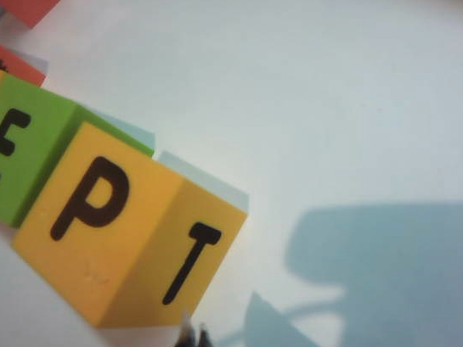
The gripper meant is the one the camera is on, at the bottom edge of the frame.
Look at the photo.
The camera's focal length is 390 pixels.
> Estimate how far the yellow cube at (129, 239) sits to the left or right of the gripper tips. Give it in inches.
0.9 left
> Could you tell me the side and height adjustment to line the gripper up with the green cube at (27, 125)? Give it in inches.
2.8 left / 1.0 up
> To aim straight at the yellow cube at (129, 239), how far up or down in the gripper's frame should the gripper travel? Give it in inches.
0.4 up
> How far is the yellow cube at (129, 239) in front of your fingers, counting only the gripper's forward direction? Give it in inches.
1.0
